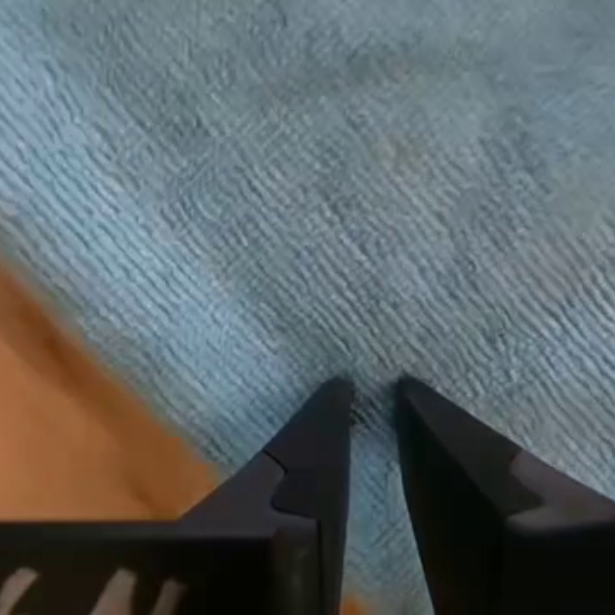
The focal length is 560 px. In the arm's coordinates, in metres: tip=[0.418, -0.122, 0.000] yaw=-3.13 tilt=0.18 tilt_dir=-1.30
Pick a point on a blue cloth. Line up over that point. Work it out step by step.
Blue cloth: at (511, 197)
Spot straight below the gripper: (375, 399)
Gap right in the image ≈ 0.024 m
Gap up in the image ≈ 0.041 m
Image right, in the arm's axes = (cos(yaw), sin(yaw)) = (cos(-3.13), sin(-3.13)) = (-1.000, -0.012)
Image up, in the arm's axes = (-sin(yaw), cos(yaw)) = (0.012, -1.000)
Move = gap right × image right + gap up × image up = 0.024 × (-1.000, -0.012) + 0.041 × (0.012, -1.000) = (-0.024, -0.041) m
New position = tip + move = (0.418, -0.122) + (-0.024, -0.041) = (0.394, -0.163) m
Distance to move = √((-0.024)² + (-0.041)²) = 0.048 m
Lined up before moving (within 0.02 m)? 0.048 ≥ 0.02, so no
